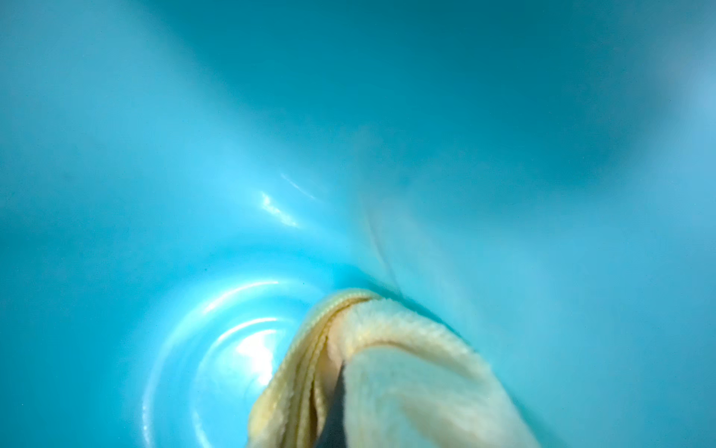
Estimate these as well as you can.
Quick check: how far is pixel (282,370) from pixel (335,420) in cm? roughly 2.7 centimetres
Can you tell how far pixel (335,420) is from the camera in cm? roughly 6.6 centimetres
What depth does the camera see pixel (281,413) at in cm? roughly 8.0 centimetres
